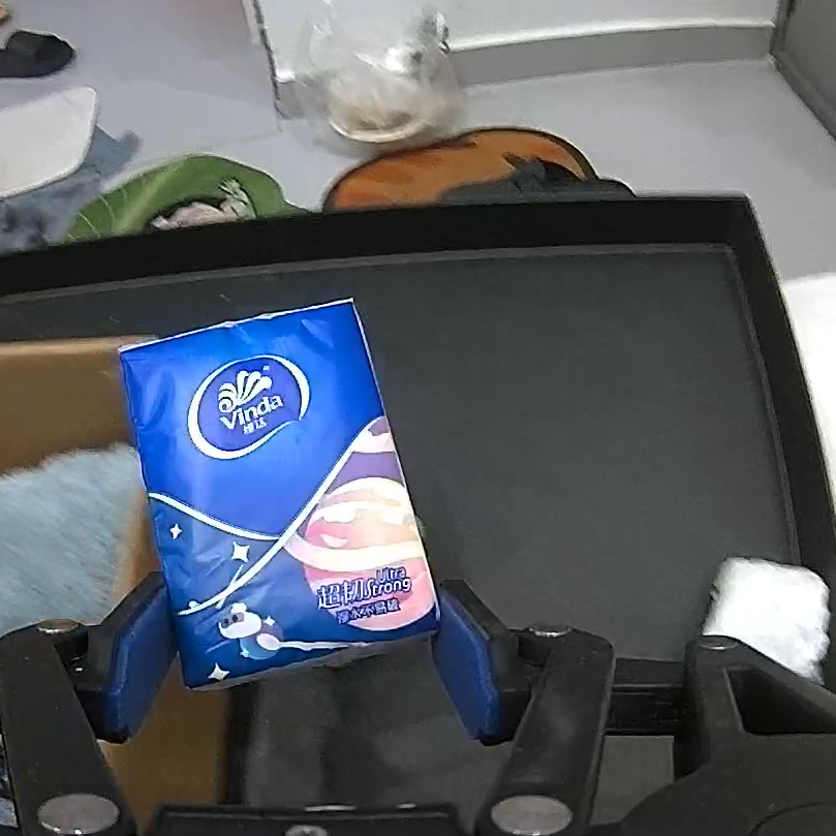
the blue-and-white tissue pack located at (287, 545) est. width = 0.045 m
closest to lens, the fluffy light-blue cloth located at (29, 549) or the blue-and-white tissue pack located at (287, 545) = the blue-and-white tissue pack
